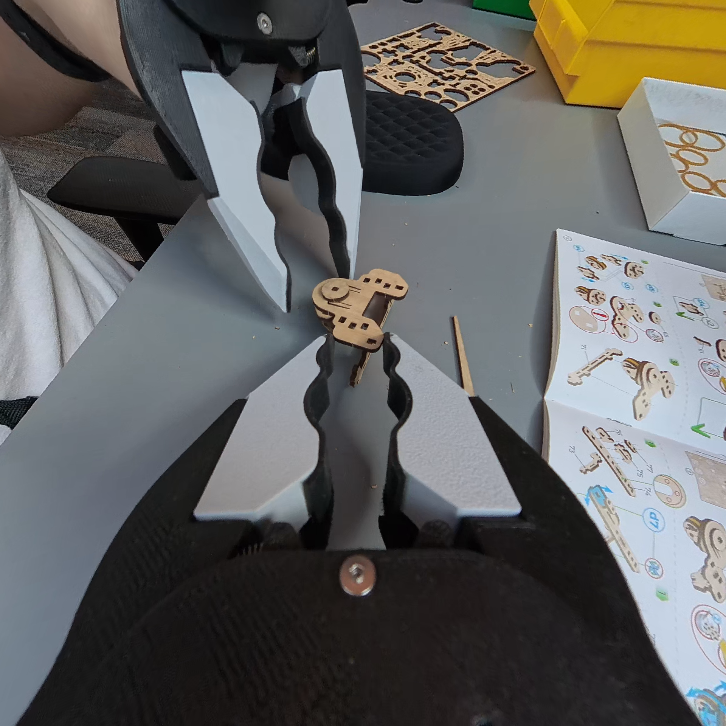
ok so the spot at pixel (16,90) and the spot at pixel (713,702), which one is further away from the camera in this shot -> The spot at pixel (16,90).
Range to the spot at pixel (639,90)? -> 298 mm.
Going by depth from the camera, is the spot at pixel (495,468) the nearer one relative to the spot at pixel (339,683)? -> No.
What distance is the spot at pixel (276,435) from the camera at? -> 82 mm.
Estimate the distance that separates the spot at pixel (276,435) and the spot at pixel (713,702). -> 198 mm.
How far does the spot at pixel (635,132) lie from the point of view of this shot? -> 288 mm.
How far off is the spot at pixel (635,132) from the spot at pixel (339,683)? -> 444 mm.
